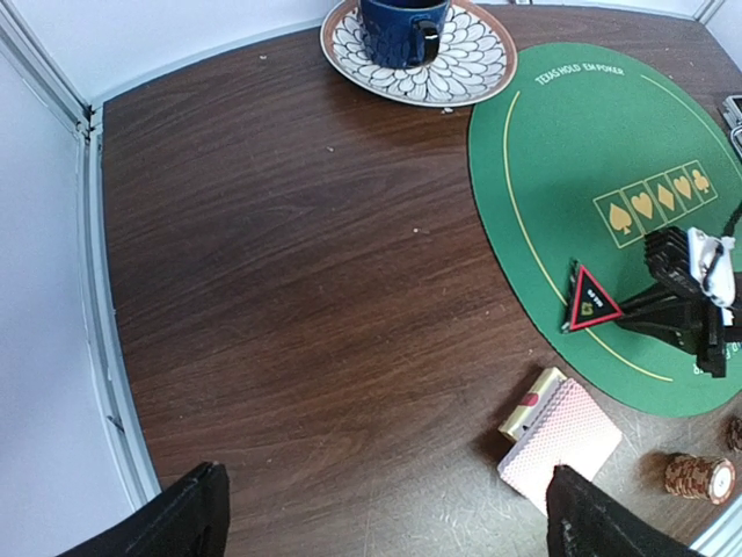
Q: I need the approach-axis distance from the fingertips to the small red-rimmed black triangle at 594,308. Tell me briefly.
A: Something like 212 millimeters.
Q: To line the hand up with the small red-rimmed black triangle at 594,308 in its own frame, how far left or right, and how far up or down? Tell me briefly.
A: Move 183 millimeters to the right and 54 millimeters down.
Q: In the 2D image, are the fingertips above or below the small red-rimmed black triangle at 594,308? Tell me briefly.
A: In the 2D image, the fingertips are below the small red-rimmed black triangle at 594,308.
